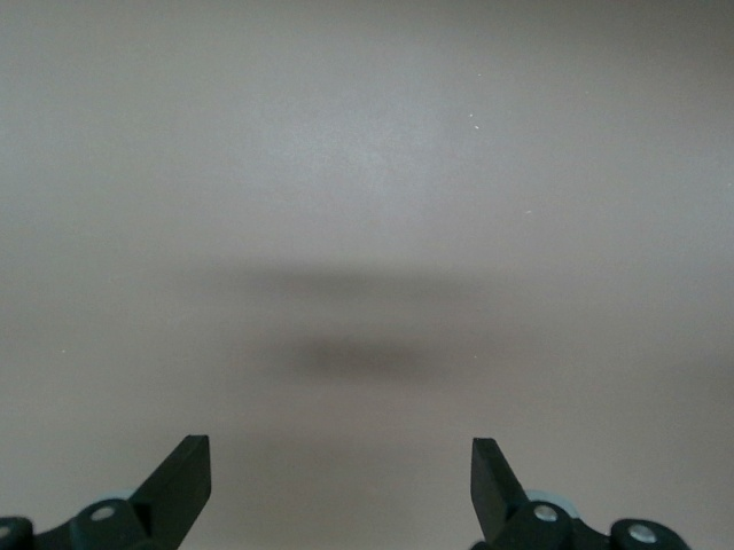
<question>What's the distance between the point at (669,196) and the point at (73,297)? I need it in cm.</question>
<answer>61.9 centimeters</answer>
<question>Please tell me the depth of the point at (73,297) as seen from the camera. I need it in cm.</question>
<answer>45.7 centimeters</answer>
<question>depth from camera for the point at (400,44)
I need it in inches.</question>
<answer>16.8 inches</answer>
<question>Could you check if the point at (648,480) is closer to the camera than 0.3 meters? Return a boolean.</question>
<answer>false</answer>
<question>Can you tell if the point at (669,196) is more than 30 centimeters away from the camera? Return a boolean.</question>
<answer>true</answer>
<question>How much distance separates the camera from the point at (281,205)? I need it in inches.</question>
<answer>17.6 inches</answer>
